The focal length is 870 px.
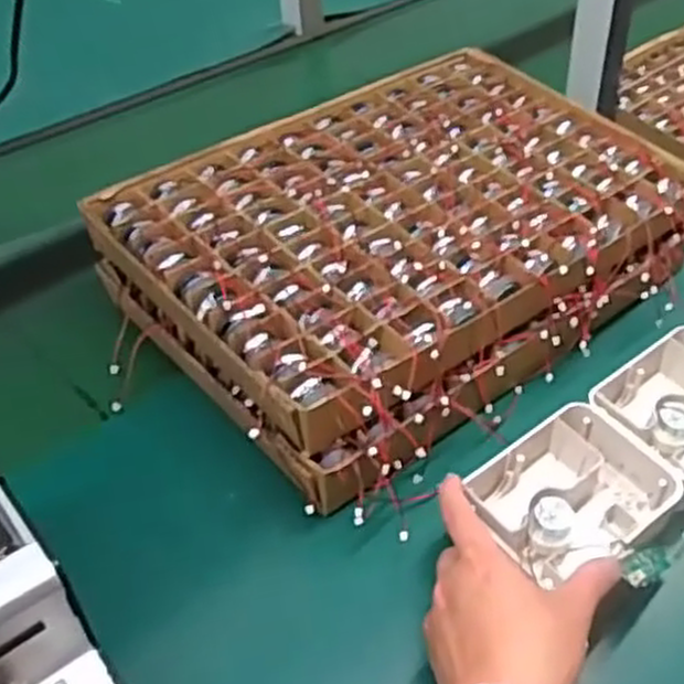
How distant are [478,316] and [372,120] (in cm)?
27.3

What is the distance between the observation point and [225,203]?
0.686 m

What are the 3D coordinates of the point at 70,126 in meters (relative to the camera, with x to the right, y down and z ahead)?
(-0.302, -0.246, 1.038)

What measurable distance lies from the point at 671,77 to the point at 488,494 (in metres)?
0.572

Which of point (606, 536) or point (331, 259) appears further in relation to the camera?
point (331, 259)

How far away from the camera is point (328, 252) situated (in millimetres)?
642

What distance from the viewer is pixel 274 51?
1096 millimetres

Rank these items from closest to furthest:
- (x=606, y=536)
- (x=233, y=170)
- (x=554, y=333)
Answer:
1. (x=606, y=536)
2. (x=554, y=333)
3. (x=233, y=170)

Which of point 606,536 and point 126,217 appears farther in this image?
point 126,217

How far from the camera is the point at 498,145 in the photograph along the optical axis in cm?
73.3

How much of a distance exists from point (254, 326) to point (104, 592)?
7.29 inches

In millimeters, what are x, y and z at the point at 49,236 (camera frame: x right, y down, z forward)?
(-267, -99, 856)

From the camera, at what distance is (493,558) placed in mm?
463

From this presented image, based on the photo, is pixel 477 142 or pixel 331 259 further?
pixel 477 142

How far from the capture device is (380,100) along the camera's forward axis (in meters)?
0.796

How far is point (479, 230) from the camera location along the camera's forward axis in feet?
2.139

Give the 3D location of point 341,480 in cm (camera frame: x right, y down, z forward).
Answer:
(0.2, 8.6, 54.8)

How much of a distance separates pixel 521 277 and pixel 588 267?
5.2cm

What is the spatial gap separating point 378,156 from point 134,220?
0.201 meters

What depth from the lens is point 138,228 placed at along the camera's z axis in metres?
0.677

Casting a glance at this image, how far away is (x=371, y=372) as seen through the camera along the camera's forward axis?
1.839 feet

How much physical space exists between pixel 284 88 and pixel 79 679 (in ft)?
2.731

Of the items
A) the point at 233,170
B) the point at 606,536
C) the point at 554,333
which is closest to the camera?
the point at 606,536
